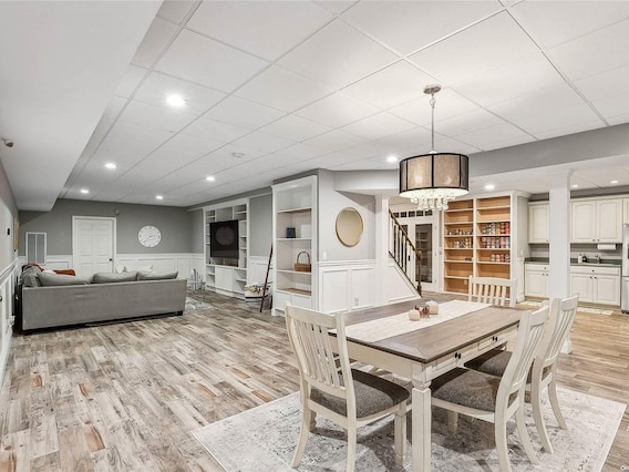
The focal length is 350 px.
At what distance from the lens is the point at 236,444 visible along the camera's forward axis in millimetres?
2284

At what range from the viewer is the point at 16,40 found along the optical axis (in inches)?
57.2

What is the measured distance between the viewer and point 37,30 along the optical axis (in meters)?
1.39

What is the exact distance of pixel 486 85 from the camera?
260cm

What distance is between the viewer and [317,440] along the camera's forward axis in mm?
2339

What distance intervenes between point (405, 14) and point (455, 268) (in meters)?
7.67

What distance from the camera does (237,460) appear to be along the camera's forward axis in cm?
212

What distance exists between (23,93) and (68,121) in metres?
0.44

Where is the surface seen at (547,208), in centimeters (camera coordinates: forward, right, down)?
(763, 501, -58)

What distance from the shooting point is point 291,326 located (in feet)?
6.78

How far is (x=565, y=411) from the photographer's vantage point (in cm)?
278

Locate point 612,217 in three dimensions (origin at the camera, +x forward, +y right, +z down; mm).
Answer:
(6880, 5766, -354)

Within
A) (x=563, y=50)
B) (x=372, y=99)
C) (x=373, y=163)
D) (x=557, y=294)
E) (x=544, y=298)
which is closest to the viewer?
(x=563, y=50)

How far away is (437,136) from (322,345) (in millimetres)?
2872

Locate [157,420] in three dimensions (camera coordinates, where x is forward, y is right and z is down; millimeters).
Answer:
(2591, -1183, 1390)

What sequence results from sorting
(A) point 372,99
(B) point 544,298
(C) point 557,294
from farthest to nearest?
(B) point 544,298 > (C) point 557,294 > (A) point 372,99

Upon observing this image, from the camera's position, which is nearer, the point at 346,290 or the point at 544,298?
the point at 346,290

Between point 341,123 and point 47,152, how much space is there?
9.35ft

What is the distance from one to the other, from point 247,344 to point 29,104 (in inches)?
134

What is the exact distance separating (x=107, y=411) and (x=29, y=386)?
112cm

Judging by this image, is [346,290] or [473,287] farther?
[346,290]

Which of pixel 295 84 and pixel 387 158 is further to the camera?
pixel 387 158

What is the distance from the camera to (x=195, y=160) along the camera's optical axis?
15.8 feet
